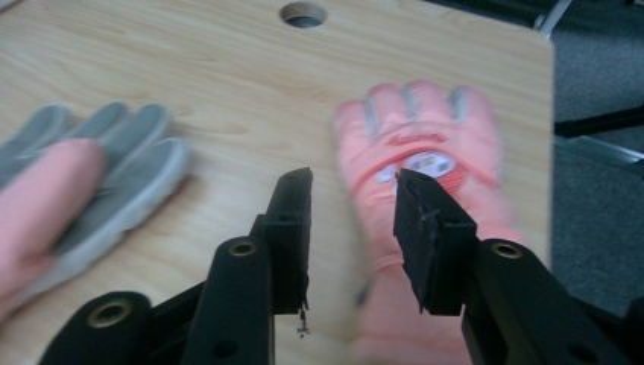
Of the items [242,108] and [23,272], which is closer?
[23,272]

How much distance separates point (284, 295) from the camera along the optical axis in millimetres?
79

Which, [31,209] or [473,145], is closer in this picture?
[31,209]

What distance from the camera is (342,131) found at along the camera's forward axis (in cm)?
22.4

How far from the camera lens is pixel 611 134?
108.0 cm

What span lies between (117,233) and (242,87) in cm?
15.1

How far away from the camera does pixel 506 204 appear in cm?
18.2

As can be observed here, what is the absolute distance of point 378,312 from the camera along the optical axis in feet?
0.48

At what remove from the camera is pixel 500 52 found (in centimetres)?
32.2

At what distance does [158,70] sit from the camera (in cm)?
28.6

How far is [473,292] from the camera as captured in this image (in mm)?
72

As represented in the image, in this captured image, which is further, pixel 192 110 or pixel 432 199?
pixel 192 110

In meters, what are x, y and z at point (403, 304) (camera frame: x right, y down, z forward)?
(0.036, 0.055, 0.146)

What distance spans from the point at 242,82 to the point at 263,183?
0.10m

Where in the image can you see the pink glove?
(424, 152)

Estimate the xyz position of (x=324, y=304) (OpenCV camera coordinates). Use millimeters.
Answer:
(2, 70, 187)

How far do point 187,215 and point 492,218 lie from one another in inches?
7.09

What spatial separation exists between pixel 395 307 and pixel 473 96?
0.526 ft
